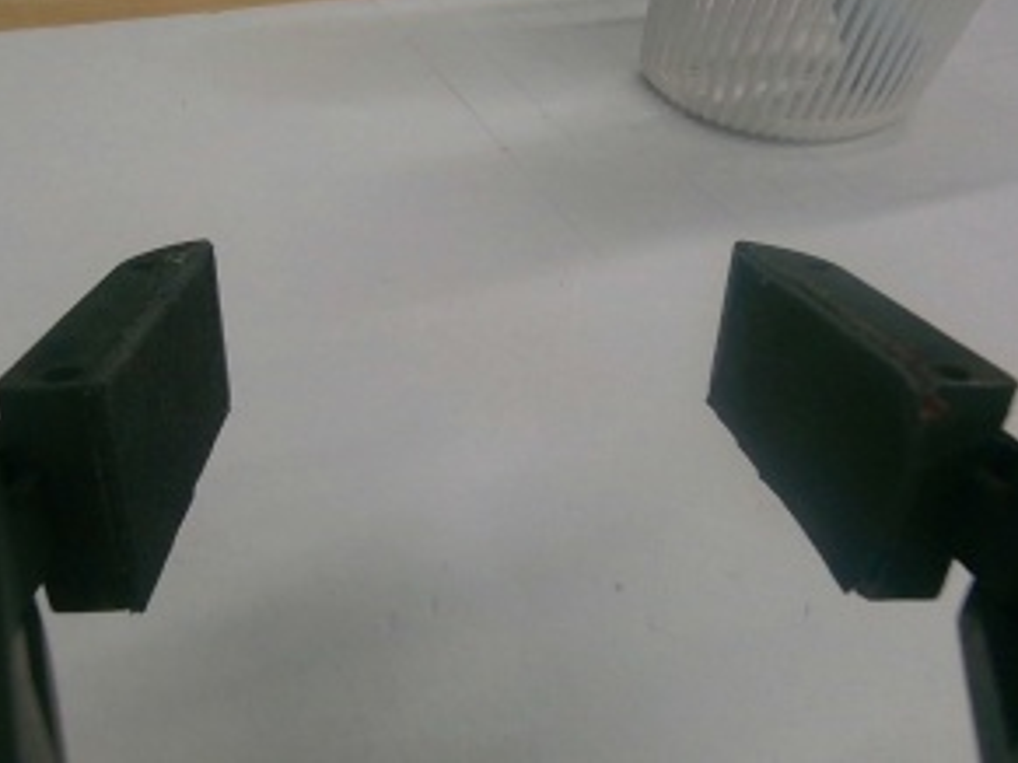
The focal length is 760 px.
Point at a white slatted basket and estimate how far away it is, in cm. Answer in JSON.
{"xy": [806, 19], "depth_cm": 27.4}
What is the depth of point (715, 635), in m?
0.165
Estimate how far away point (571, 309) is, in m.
0.234
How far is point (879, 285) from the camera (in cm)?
25.5
